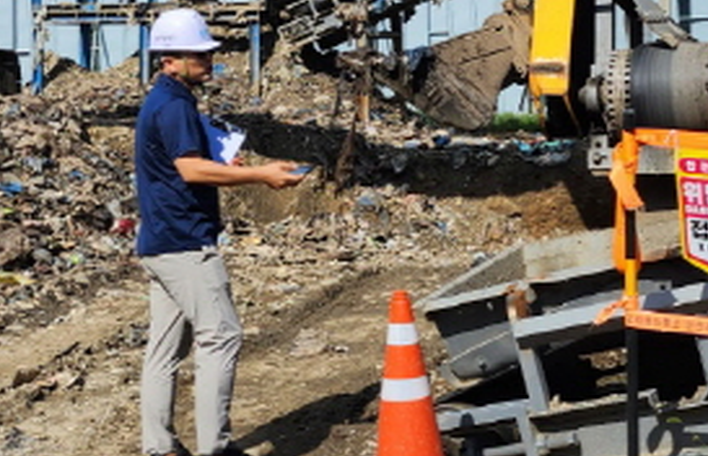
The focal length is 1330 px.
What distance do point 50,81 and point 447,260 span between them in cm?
1016

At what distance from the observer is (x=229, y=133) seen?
4.76m

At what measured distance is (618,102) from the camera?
15.1 ft

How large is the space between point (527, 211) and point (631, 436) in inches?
246

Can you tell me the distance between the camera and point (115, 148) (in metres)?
11.9

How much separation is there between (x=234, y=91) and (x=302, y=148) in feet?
12.8

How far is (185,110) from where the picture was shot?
15.2 ft

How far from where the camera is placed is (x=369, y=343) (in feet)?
22.6

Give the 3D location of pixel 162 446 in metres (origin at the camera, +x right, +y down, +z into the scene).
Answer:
(-0.67, 0.76, 4.78)

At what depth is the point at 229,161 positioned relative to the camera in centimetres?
465

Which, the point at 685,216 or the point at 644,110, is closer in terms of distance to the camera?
the point at 685,216

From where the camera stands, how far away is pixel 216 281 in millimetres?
4631

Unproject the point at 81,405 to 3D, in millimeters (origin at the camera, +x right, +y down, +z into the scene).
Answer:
(-1198, 776, 5984)

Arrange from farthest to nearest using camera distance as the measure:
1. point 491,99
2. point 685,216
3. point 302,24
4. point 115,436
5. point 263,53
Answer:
point 263,53
point 302,24
point 491,99
point 115,436
point 685,216

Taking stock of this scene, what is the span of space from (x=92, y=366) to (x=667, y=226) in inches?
127

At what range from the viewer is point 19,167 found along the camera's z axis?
1050cm

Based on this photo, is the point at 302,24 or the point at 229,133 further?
the point at 302,24

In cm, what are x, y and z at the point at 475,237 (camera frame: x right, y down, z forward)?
(91, 6, 995)

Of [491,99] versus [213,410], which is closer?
[213,410]

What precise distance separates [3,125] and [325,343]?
5.41m

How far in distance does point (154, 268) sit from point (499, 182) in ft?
20.8

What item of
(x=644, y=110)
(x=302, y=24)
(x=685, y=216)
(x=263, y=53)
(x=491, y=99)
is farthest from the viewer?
(x=263, y=53)

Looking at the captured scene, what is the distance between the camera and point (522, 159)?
11089mm
